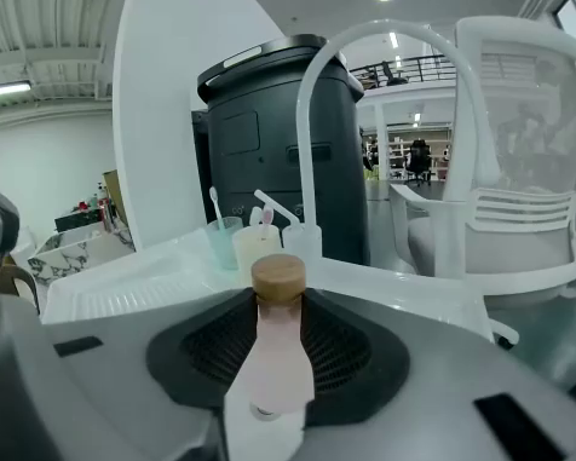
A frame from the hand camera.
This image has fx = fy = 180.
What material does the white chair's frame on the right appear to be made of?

It appears to be plastic.

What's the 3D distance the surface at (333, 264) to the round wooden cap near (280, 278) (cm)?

23.4

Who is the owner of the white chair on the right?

The photograph does not show this.

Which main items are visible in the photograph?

A capped bottle, cups, toothbrushes, a large black bin and chairs.

